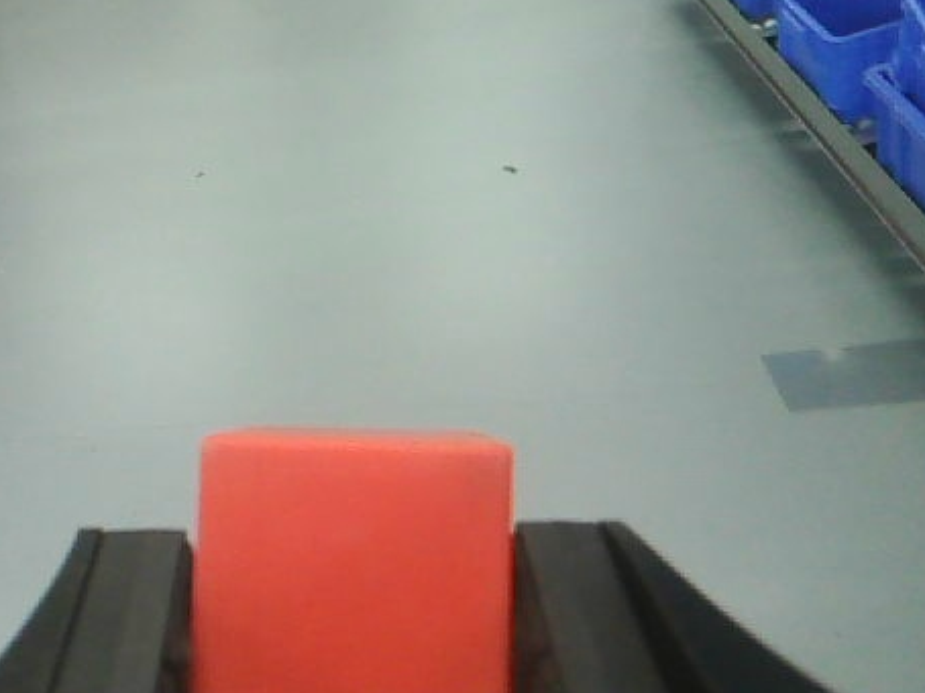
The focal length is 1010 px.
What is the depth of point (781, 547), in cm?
128.3
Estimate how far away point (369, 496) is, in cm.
11.5
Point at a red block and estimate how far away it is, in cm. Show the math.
Location: (355, 559)
Endpoints: (194, 595), (510, 603)
Apparent span = √((510 − 194)² + (603 − 595)²) = 316 px
Actual span ≈ 3.6 cm
Distance from the camera = focal length × actual span ÷ apparent span = 1010 × 3.6 ÷ 316 = 11.5 cm
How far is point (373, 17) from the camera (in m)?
2.849
